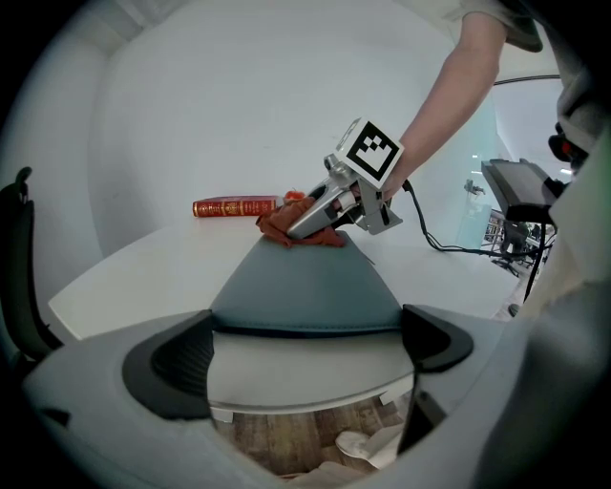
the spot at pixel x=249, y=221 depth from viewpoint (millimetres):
390
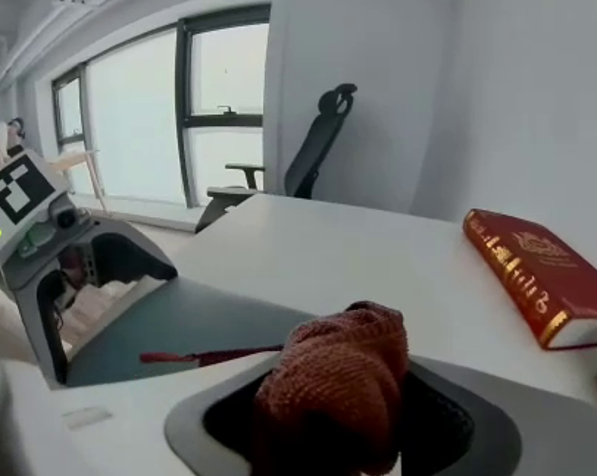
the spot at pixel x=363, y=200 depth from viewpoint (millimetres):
1441
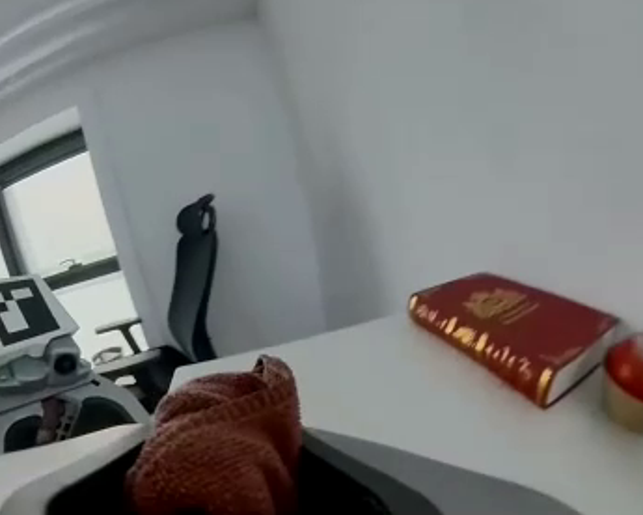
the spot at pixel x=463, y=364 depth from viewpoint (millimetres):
386
